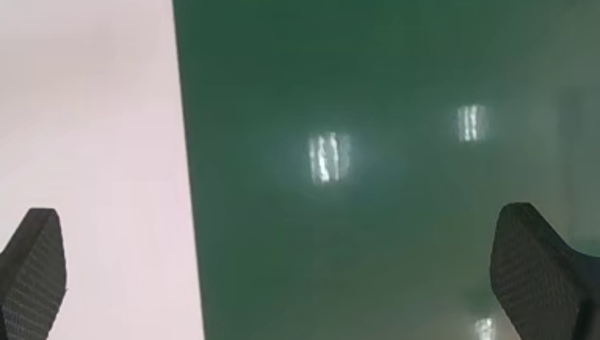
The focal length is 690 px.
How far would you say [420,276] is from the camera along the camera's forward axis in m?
0.553

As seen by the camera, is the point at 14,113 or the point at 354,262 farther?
the point at 354,262

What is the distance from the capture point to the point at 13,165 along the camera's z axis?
0.273 metres

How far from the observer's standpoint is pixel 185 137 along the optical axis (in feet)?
1.144

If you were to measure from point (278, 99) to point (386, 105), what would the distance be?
12.3 centimetres

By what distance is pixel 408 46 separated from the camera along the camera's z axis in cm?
52.2

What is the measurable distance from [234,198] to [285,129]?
0.190ft

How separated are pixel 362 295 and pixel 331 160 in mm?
104

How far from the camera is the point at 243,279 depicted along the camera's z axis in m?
0.389

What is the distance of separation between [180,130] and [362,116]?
16.9 cm

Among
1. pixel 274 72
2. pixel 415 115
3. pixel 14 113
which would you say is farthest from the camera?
pixel 415 115

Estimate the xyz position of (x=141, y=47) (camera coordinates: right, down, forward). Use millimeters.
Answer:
(-76, -58, 321)

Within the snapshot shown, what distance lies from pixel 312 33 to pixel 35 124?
0.199 m

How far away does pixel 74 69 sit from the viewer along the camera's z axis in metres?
0.294

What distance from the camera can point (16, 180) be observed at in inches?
10.81

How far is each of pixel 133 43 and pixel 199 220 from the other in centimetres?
9.9

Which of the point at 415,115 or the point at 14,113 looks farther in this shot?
the point at 415,115

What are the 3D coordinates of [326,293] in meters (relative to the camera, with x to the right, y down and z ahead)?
(0.017, 0.082, 0.452)

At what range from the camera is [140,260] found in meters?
0.327

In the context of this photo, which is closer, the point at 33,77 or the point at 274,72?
the point at 33,77

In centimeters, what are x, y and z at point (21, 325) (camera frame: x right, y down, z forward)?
(-4.9, 2.8, 11.6)

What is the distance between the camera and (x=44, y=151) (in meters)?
0.284

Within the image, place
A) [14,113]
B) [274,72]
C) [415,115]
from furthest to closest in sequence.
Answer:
[415,115]
[274,72]
[14,113]
